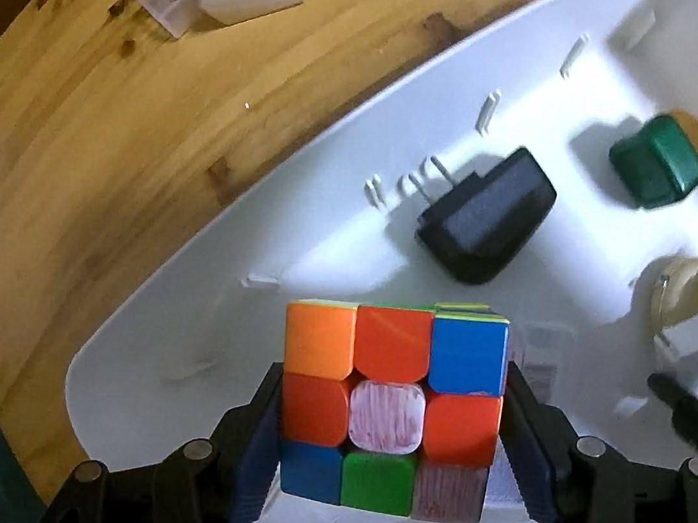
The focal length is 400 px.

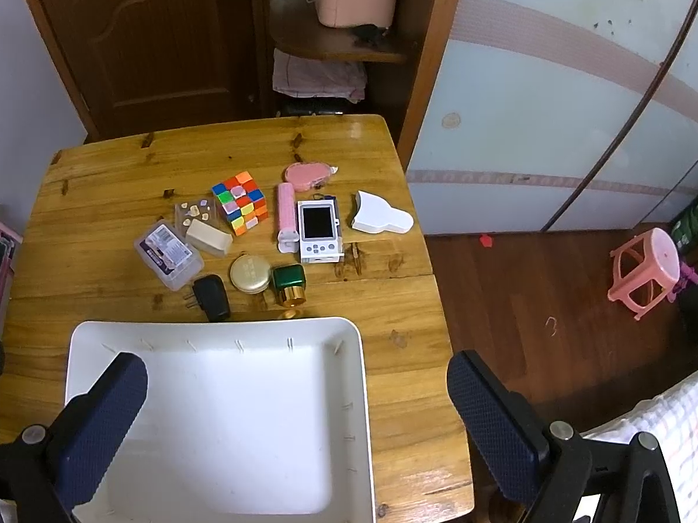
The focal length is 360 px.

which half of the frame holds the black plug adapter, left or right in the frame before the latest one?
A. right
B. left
A
